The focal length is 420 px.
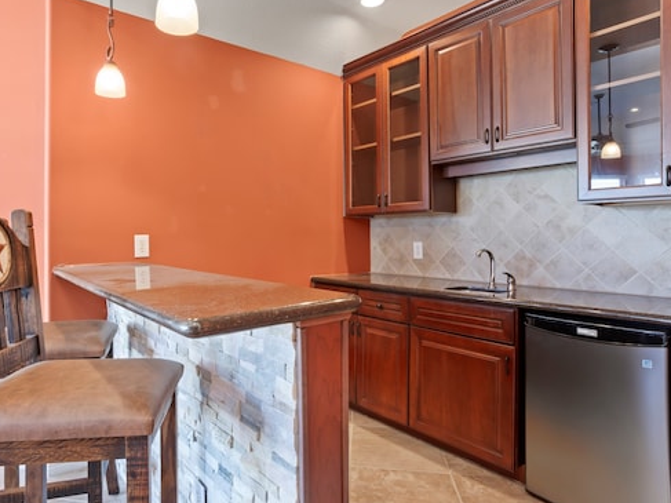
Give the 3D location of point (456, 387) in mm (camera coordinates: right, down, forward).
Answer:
(650, 734, 2382)

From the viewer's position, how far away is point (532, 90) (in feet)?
7.52

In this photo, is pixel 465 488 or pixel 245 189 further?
pixel 245 189

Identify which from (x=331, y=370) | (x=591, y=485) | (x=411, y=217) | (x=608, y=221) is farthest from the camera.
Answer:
(x=411, y=217)

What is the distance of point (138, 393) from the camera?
3.22 feet

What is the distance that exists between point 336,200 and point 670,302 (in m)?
2.09

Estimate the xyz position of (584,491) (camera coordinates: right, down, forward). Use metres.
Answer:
(1.05, 1.01, 1.92)

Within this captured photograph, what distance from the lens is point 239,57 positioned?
274 cm

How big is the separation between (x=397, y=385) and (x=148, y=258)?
168 centimetres

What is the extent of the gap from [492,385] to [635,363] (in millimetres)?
659

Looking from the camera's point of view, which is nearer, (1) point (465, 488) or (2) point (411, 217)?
(1) point (465, 488)

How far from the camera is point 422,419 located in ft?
8.42

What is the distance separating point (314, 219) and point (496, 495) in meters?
1.99

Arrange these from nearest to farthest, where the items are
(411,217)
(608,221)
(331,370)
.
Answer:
(331,370), (608,221), (411,217)

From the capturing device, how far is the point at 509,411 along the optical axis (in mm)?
2184

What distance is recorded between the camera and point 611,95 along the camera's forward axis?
2.06 meters

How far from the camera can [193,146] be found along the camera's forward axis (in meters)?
2.55

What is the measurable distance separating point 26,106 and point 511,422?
126 inches

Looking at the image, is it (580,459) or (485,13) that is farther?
(485,13)

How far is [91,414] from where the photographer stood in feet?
2.93

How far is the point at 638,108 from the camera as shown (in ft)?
6.53

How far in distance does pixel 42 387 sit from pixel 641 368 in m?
2.02

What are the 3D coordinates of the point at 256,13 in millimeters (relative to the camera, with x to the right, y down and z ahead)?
(-531, -1608, 2771)
